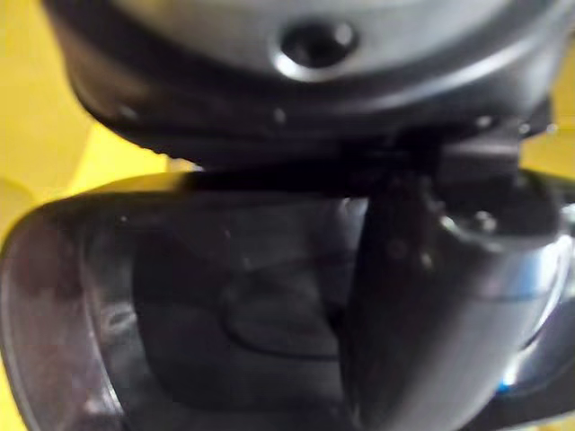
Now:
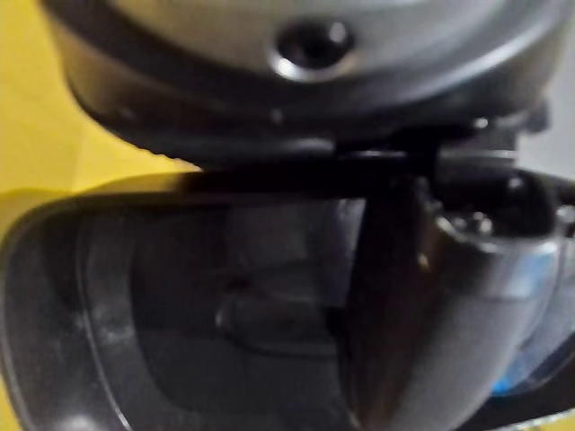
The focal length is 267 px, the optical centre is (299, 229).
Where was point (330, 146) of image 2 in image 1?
on the gripper
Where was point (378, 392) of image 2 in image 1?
on the gripper
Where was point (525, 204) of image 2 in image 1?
on the gripper
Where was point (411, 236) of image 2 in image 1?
on the gripper
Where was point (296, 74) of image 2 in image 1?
moved
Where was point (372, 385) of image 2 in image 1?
on the gripper
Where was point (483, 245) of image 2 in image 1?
on the gripper
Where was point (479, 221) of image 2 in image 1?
on the gripper
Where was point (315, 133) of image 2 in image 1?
on the gripper
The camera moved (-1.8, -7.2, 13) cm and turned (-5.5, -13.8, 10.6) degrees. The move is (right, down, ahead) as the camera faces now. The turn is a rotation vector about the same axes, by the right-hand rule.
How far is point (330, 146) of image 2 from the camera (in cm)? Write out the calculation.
In image 1: it moves with the camera, so can't triangulate
Depth ≈ 5.7 cm
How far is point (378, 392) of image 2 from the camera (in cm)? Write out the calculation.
In image 1: it moves with the camera, so can't triangulate
Depth ≈ 6.3 cm
